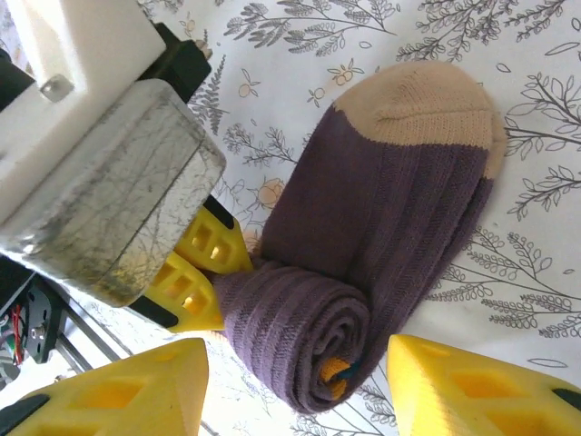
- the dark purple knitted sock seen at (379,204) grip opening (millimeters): 77
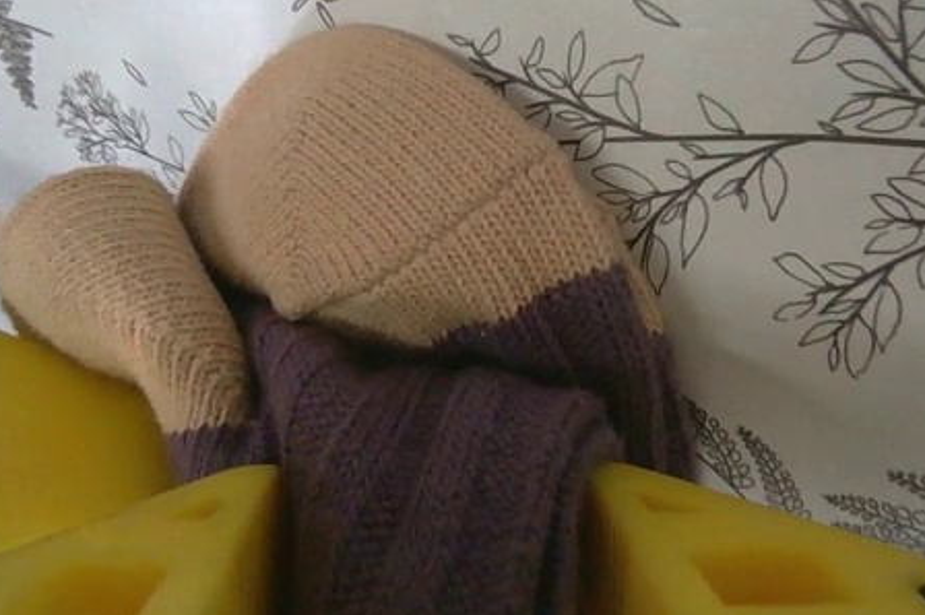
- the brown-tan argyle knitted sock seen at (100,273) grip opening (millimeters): 22
